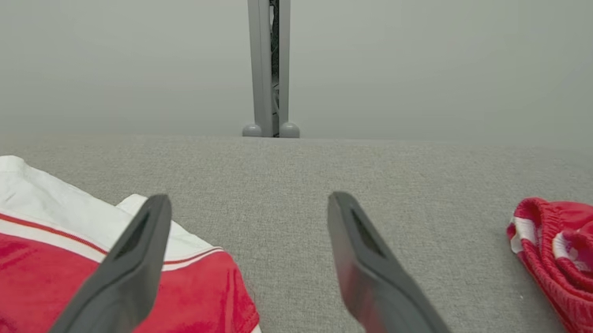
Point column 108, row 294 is 15 centimetres above the table.
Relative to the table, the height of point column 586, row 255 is 3 centimetres.
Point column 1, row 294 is 6 centimetres above the table.
